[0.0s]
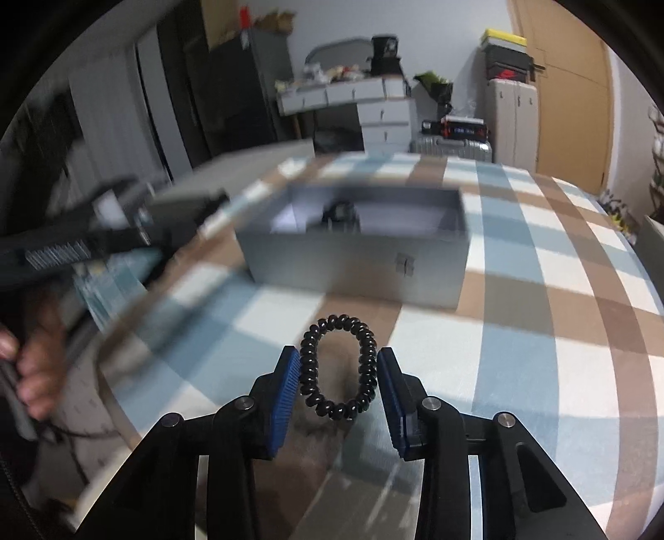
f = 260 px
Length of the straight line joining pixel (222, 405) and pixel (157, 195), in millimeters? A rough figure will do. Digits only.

706

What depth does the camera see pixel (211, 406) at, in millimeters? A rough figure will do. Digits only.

146

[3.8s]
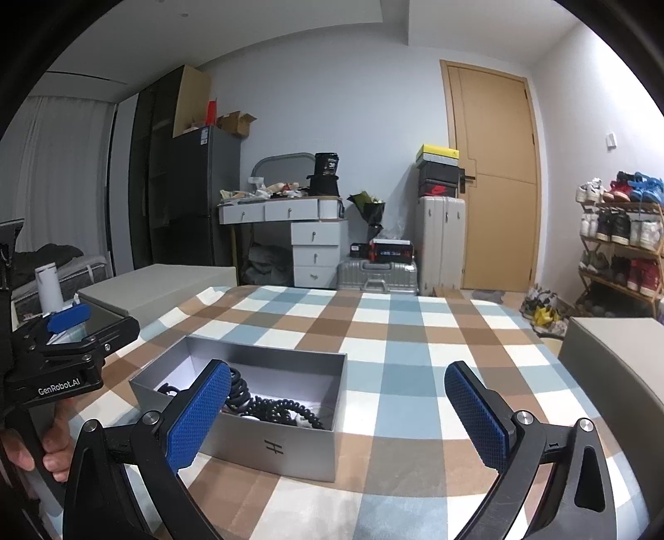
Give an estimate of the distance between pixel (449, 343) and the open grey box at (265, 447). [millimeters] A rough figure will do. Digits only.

306

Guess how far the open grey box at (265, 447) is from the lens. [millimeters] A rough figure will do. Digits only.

146

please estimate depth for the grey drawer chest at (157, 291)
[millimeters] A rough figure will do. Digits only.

460

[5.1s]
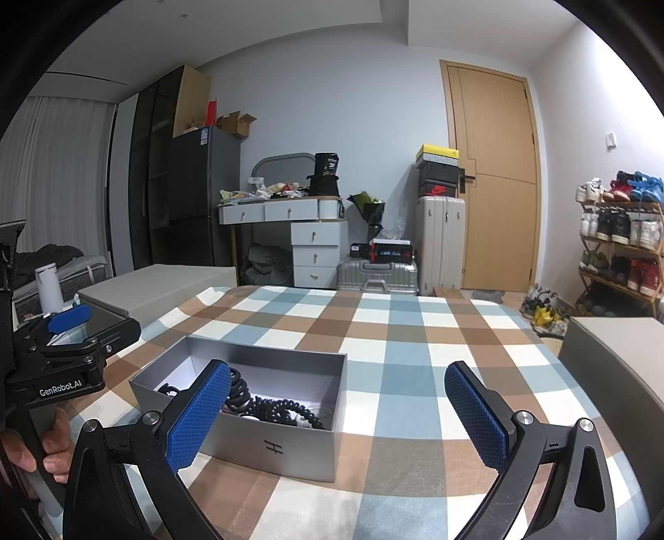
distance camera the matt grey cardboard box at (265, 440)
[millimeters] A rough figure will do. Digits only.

144

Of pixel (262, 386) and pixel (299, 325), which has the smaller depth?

pixel (262, 386)

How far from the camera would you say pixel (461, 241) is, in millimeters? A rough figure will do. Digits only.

1484

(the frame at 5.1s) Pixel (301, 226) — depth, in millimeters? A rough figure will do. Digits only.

1692

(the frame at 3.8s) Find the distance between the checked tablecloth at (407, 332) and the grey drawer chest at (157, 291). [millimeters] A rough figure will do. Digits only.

516

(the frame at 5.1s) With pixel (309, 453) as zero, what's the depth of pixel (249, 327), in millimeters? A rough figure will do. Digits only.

275

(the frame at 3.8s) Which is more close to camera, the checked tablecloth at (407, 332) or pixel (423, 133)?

checked tablecloth at (407, 332)

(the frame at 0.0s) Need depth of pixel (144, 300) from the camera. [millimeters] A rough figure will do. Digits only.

258

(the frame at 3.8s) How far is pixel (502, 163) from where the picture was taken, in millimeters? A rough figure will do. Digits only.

1683

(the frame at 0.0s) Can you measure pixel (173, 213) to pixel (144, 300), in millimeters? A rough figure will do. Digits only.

367

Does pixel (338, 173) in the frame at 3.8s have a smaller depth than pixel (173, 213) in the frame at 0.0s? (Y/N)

N

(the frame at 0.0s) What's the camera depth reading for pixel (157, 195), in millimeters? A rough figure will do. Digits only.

571

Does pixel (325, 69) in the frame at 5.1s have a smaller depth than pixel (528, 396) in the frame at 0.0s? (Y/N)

N

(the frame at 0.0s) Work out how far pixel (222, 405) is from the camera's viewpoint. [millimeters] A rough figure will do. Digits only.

147

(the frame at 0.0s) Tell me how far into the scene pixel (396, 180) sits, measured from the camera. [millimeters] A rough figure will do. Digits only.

399

